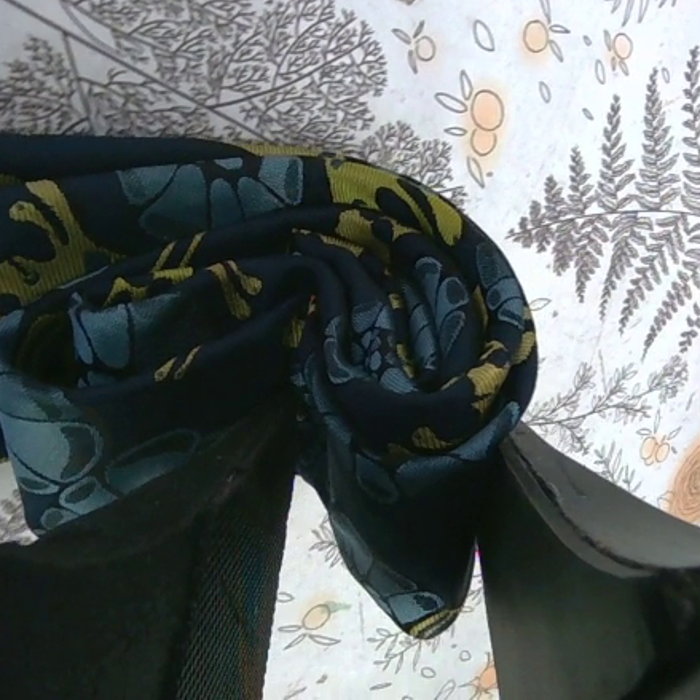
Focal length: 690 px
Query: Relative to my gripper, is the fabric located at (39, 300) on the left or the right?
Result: left
